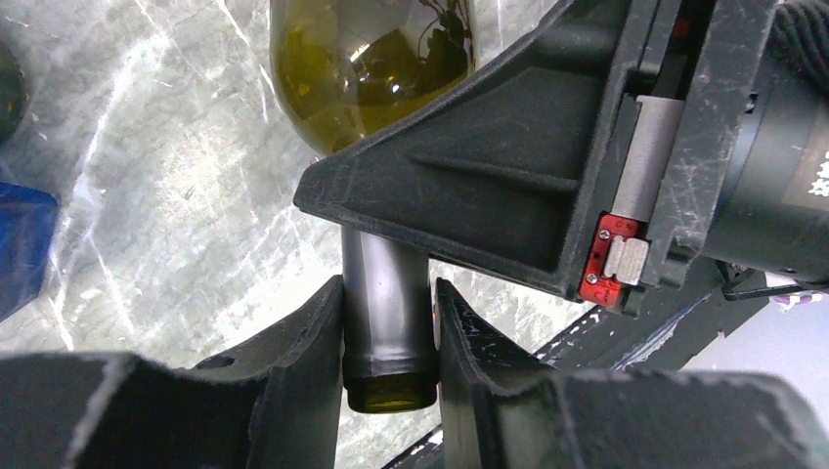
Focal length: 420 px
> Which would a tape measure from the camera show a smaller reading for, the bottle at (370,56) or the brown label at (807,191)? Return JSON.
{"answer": "the brown label"}
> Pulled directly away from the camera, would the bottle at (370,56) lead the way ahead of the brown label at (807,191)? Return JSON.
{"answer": "yes"}
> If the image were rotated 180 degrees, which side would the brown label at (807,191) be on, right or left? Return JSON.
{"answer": "left"}
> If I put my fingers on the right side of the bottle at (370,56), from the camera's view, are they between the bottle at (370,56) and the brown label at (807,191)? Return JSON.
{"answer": "yes"}
